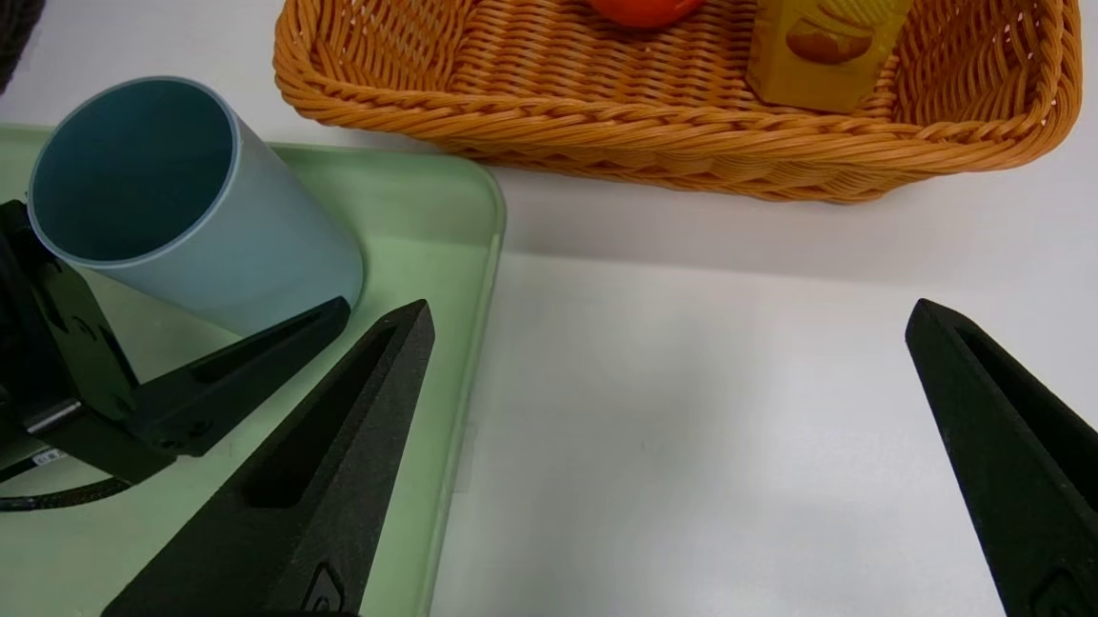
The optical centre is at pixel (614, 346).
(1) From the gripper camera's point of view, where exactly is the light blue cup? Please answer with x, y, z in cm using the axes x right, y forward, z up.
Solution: (-17.8, 24.6, 5.7)
